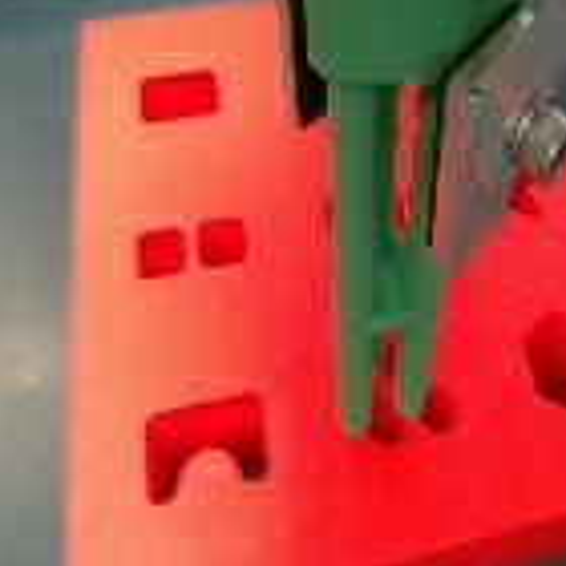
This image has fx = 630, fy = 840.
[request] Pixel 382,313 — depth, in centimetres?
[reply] around 17.5 cm
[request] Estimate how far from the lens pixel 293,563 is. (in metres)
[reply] around 0.209 m
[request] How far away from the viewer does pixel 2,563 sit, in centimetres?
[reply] around 26.3 cm
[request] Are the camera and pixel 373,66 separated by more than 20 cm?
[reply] no
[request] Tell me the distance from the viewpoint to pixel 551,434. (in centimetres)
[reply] around 22.6 cm
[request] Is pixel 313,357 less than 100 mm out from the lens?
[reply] no
